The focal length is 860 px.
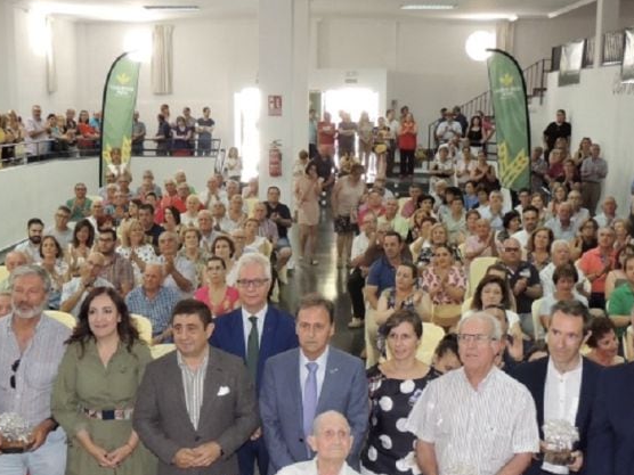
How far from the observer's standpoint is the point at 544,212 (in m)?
10.2

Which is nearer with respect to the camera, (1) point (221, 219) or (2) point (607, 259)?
(2) point (607, 259)

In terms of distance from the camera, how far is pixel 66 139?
1746 cm

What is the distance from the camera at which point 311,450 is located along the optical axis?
12.5 feet

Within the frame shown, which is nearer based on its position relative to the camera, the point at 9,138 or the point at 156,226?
the point at 156,226

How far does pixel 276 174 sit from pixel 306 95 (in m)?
6.95

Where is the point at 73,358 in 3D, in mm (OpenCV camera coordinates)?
(-1135, 563, 3924)

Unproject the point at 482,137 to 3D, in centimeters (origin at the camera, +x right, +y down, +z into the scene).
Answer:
(401, -243, 2116)

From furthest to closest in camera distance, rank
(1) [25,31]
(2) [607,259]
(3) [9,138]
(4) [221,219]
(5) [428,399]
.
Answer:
(1) [25,31] → (3) [9,138] → (4) [221,219] → (2) [607,259] → (5) [428,399]

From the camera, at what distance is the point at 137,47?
23769 mm

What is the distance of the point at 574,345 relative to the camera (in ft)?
11.9

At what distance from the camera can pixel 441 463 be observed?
351cm

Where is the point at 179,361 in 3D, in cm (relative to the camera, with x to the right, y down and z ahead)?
(-62, 56, 382)

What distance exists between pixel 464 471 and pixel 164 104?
2147 cm

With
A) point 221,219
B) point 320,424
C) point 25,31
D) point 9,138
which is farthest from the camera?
point 25,31

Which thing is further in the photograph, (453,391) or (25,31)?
(25,31)

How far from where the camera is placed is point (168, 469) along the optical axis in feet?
12.7

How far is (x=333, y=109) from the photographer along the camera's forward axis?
2446 centimetres

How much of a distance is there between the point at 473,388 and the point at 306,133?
1594 cm

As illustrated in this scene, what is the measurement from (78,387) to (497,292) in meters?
2.71

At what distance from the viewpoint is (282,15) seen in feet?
36.8

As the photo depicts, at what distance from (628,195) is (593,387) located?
13353 mm

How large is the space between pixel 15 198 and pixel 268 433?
1145 cm
